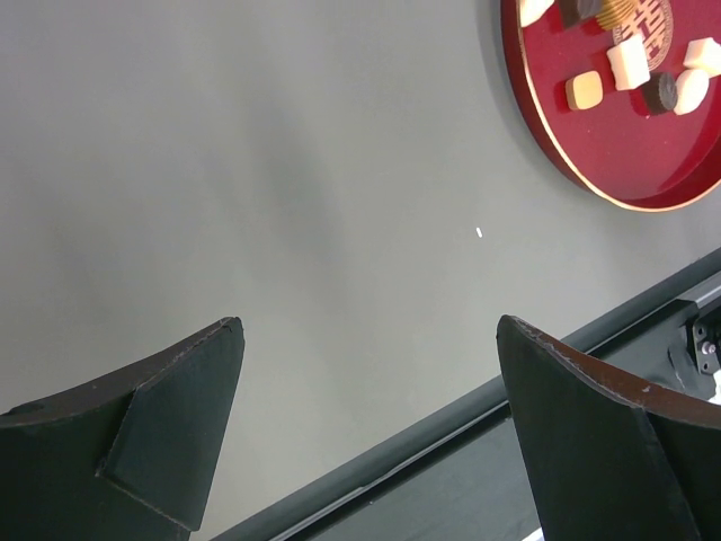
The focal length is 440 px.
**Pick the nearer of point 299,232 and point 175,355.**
I'd say point 175,355.

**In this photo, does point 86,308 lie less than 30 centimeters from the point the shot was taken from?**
yes

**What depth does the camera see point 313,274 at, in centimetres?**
28.8 centimeters or so.

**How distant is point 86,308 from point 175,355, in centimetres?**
That's roughly 17.4 centimeters.

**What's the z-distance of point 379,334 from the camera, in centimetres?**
Somewhere near 31.2 centimeters.

